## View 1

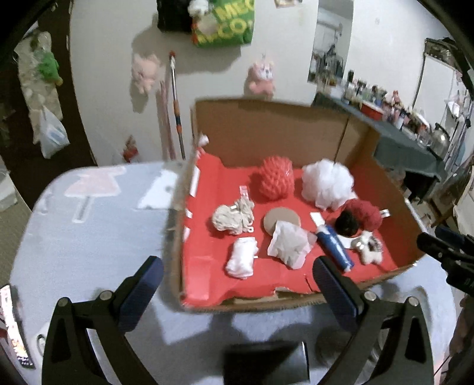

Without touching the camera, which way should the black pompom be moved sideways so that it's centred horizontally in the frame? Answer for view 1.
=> left
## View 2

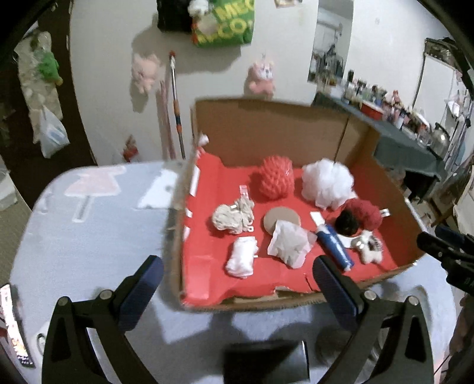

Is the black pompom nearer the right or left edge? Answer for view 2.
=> right
